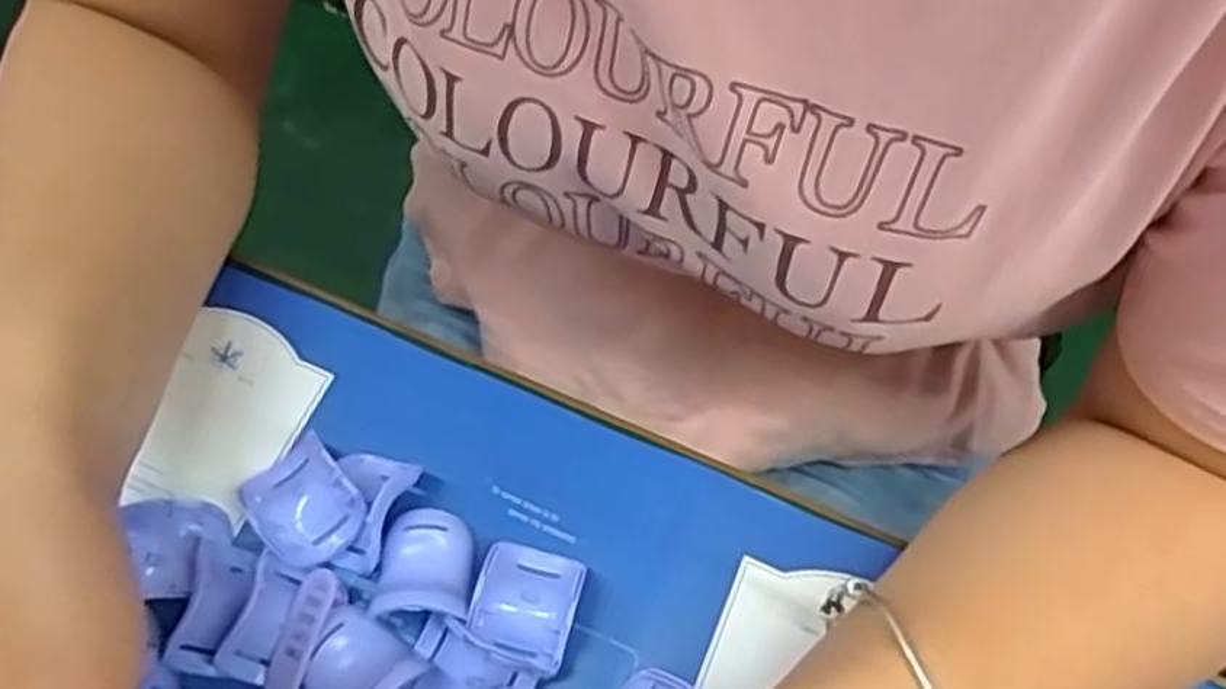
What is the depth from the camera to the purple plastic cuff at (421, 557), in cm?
30.0
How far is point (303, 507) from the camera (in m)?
0.303
